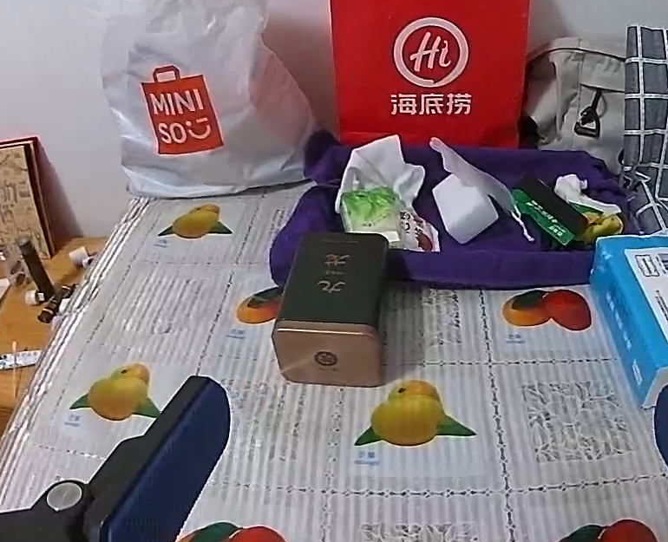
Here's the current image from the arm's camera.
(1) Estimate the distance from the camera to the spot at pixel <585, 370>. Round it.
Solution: Roughly 40 cm from the viewpoint.
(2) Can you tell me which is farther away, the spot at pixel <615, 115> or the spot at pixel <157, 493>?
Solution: Farther: the spot at pixel <615, 115>
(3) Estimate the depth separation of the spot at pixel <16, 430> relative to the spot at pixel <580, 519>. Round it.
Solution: About 9 cm further away.
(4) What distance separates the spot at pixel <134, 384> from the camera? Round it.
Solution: Approximately 44 cm.
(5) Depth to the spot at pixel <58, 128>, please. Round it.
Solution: 81 cm, roughly.
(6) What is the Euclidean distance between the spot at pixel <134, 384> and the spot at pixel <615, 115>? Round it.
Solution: About 61 cm apart.
